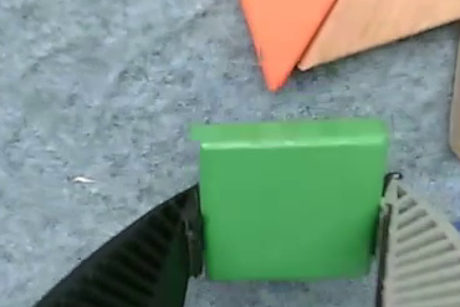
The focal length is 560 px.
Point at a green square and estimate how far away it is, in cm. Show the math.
Pixel: (292, 195)
Endpoints: (200, 200), (380, 199)
Apparent span = sqrt((380 - 200)**2 + (200 - 199)**2) = 180 px
Actual span ~ 3.8 cm
Depth = focal length * actual span / apparent span = 560 * 3.8 / 180 = 11.8 cm
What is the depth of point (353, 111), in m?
0.124
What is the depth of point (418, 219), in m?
0.110
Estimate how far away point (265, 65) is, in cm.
10.9
